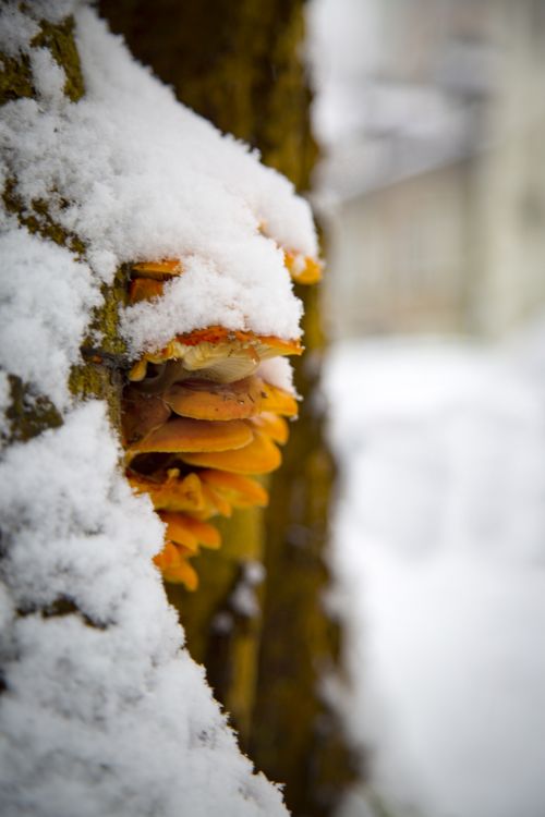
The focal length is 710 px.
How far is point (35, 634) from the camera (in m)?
0.20
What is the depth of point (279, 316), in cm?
24.4
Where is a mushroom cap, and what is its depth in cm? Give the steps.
Pixel: (218, 352)
Edges: (131, 369), (301, 345)
Apparent size = sqrt((301 - 131)^2 + (369 - 345)^2) = 172 px
True size ≈ 5.8 cm
Depth = focal length * true size / apparent size = 710 * 5.8 / 172 = 23.9 cm
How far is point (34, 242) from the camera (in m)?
0.22
